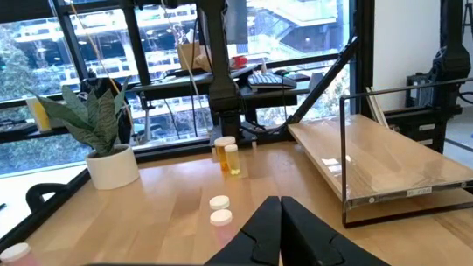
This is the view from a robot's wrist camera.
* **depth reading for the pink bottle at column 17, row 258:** 12.7 inches
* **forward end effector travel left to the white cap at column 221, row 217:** 7.9 inches
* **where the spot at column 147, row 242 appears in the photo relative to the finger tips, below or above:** Below
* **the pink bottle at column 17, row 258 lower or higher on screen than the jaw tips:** Lower
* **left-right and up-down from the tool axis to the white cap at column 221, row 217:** Left 2.0 inches, down 4.9 inches
